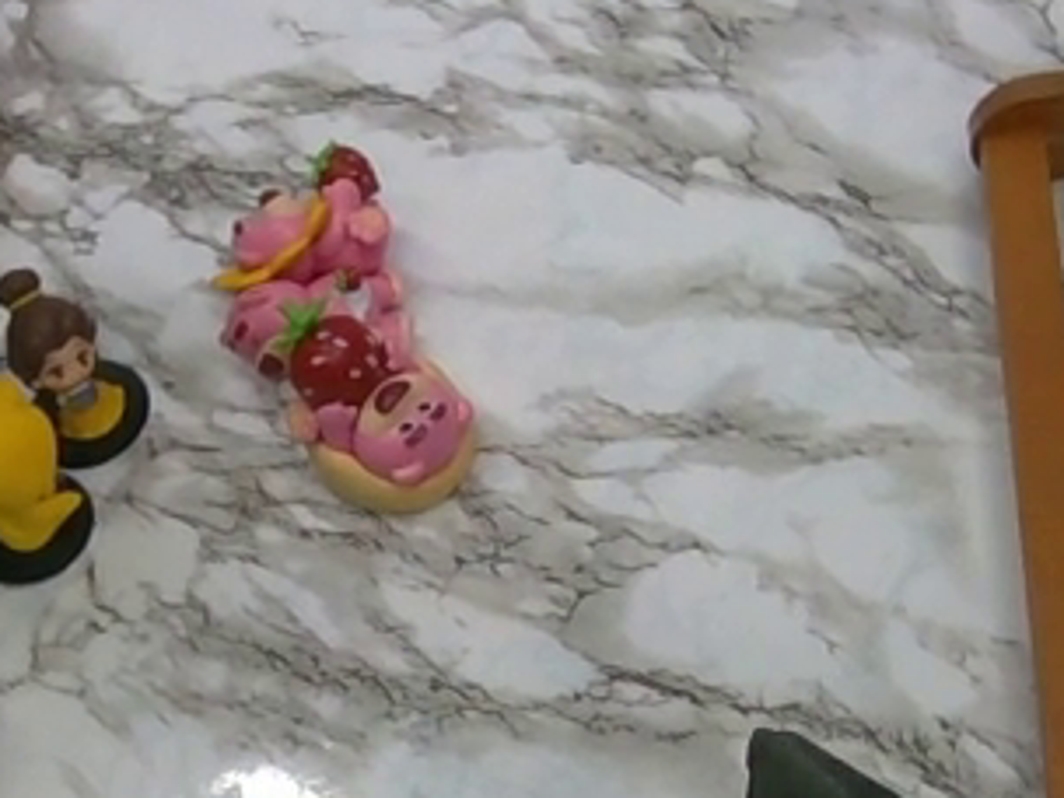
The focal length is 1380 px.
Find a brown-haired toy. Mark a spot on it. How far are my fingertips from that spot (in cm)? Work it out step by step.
Where the fingertips would meet: at (355, 767), depth ≈ 14.9 cm
Brown-haired toy: at (96, 400), depth ≈ 48.3 cm
Forward = object depth - fingertip depth = 48.3 - 14.9 = 33.4 cm
Right of the fingertips ≈ -10.5 cm
Down from the fingertips ≈ -8.4 cm
Distance = √(forward² + right² + down²) = √(33.4² + (-10.5)² + (-8.4)²) = 36.0 cm
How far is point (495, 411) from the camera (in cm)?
47.6
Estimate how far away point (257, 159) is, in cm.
54.8
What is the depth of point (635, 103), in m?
0.526
